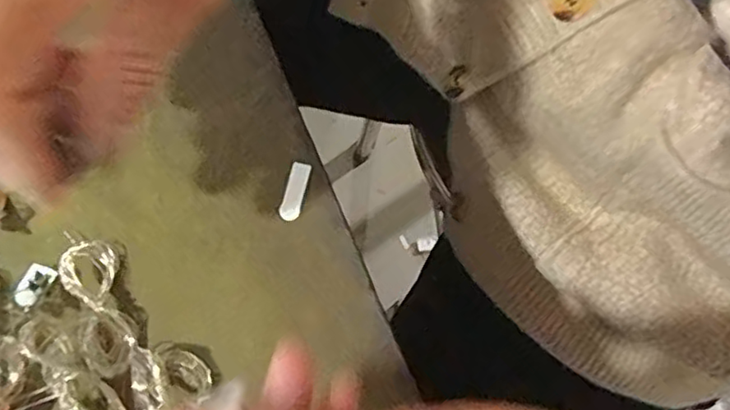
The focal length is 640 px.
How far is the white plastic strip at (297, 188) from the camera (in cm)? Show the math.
Edges: (304, 162), (286, 221)
Actual span ≈ 2.4 cm
Span in pixels = √((304 − 286)² + (221 − 162)²) = 62 px
Depth = focal length × actual span ÷ span in pixels = 640 × 2.4 ÷ 62 = 24.8 cm
